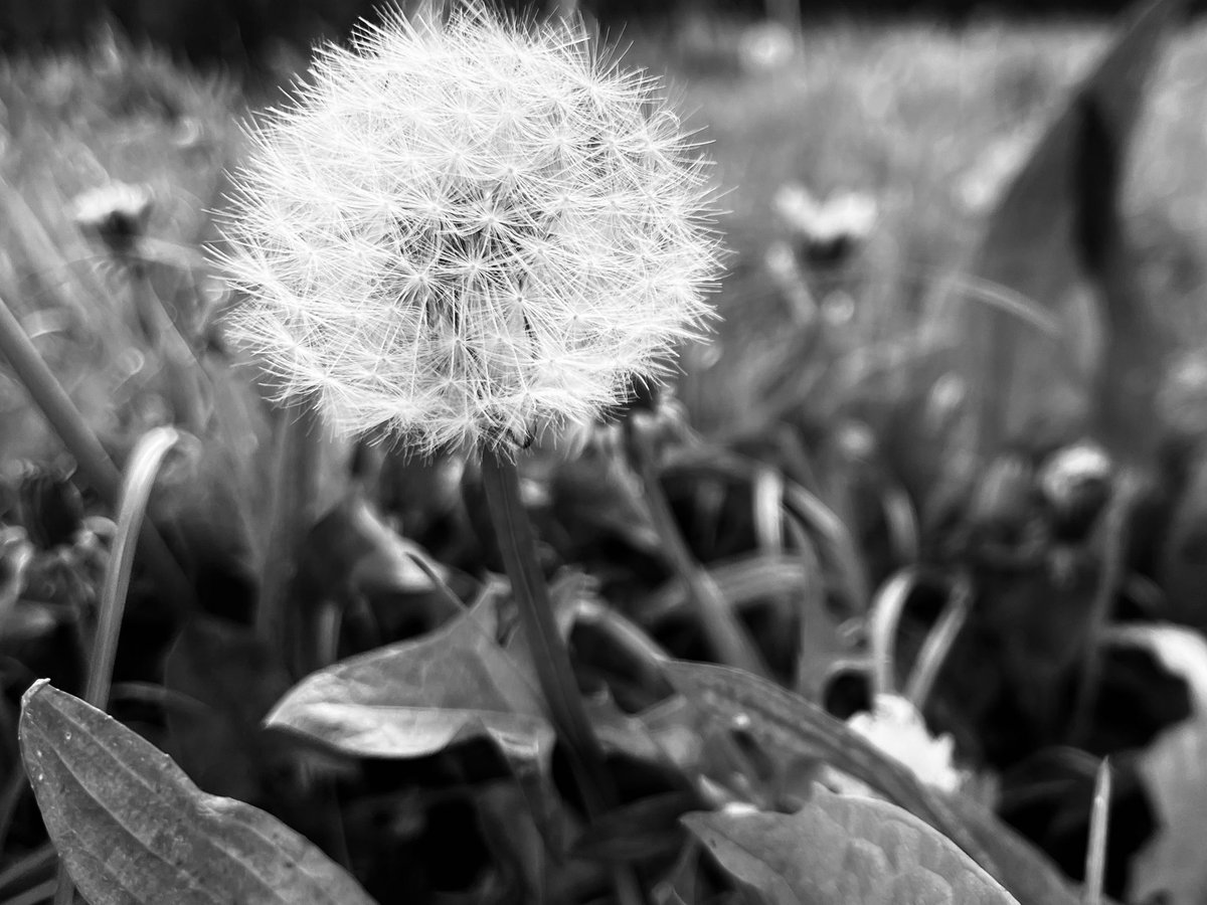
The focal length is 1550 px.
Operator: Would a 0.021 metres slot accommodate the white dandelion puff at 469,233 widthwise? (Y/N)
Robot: N
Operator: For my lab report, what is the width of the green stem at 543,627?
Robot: 0.3 centimetres
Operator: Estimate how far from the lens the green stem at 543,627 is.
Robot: 14.2 centimetres
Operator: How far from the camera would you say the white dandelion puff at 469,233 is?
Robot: 13.1 centimetres
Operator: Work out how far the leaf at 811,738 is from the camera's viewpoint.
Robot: 14.3 centimetres
